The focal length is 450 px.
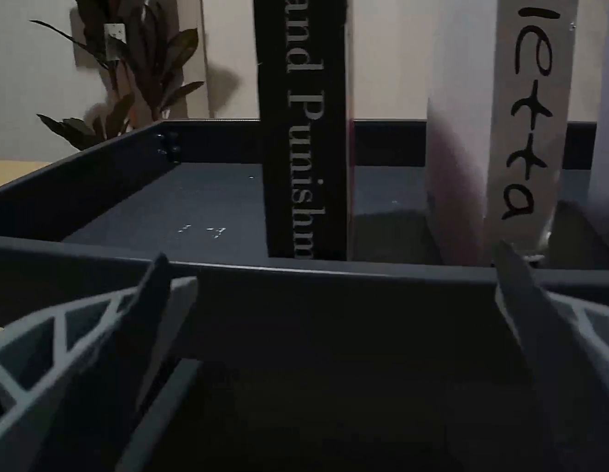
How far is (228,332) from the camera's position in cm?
23.6

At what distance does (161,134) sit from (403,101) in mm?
1126

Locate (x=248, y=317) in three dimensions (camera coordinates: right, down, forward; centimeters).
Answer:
(-2.8, 4.0, 22.8)

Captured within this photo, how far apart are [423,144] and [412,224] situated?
0.528 feet

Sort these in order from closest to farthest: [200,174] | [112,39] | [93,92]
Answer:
1. [200,174]
2. [112,39]
3. [93,92]

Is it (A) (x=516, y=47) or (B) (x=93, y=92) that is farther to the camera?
(B) (x=93, y=92)

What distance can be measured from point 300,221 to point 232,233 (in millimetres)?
183

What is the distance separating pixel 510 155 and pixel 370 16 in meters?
1.573

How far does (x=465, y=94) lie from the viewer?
0.238 metres

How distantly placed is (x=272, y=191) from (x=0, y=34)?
2459 millimetres

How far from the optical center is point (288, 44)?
0.185 m

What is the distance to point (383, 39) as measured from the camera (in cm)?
159.0

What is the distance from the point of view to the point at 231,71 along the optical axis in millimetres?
1801

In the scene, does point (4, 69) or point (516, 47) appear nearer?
point (516, 47)

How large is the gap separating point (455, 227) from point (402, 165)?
0.820 feet

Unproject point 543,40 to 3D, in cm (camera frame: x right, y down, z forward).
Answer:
(10.9, -8.7, 18.1)

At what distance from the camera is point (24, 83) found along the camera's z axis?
203.9 cm

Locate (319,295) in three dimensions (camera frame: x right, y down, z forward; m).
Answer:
(0.006, 0.029, 0.213)

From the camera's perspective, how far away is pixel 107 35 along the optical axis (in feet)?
4.785

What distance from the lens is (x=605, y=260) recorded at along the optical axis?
308 mm

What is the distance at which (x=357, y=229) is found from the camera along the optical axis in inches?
15.10

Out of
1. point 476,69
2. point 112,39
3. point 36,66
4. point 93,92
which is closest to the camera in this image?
point 476,69
